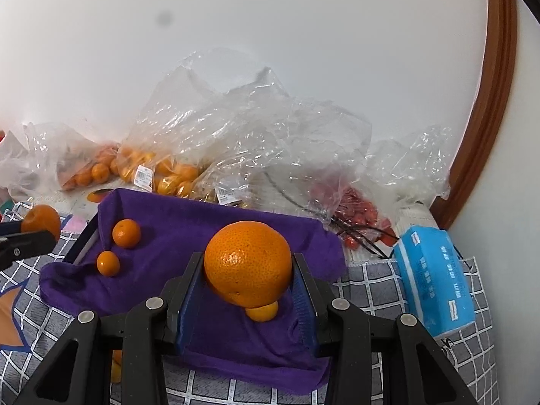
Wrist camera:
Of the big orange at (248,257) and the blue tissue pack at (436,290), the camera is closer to the big orange.
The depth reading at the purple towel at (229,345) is 21 centimeters.
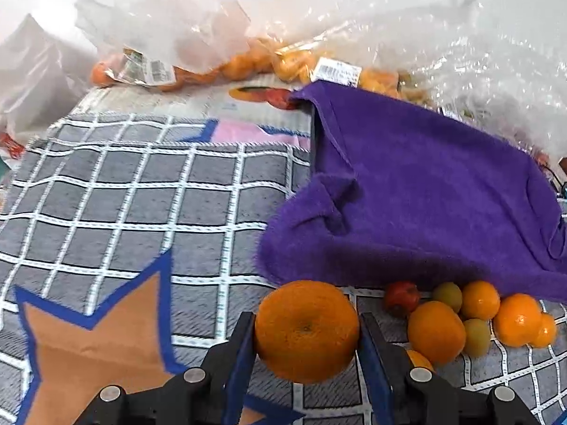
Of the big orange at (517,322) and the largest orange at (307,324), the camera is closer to the largest orange.
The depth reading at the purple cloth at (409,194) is 24 centimeters.
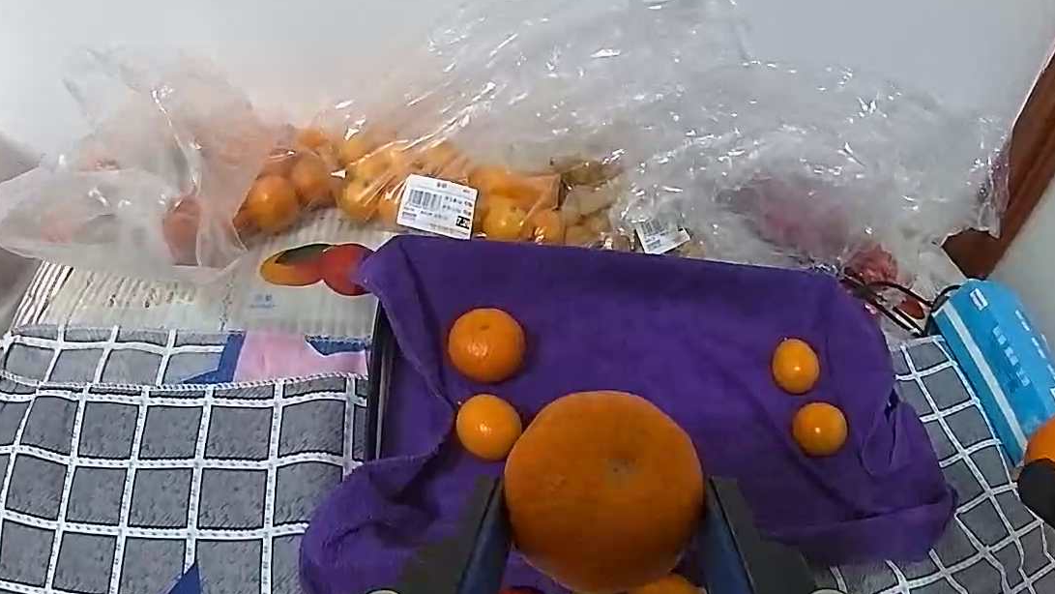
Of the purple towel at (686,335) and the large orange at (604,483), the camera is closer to the large orange.
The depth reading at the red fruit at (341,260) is 37 centimeters.
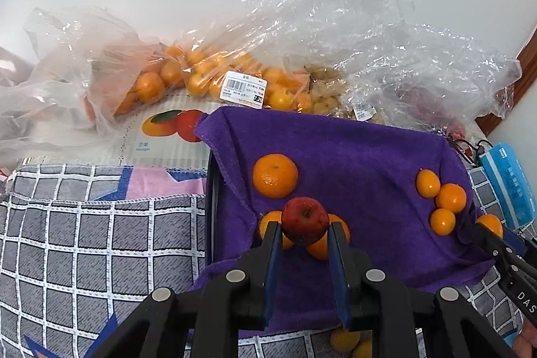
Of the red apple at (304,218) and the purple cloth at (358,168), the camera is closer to the red apple.
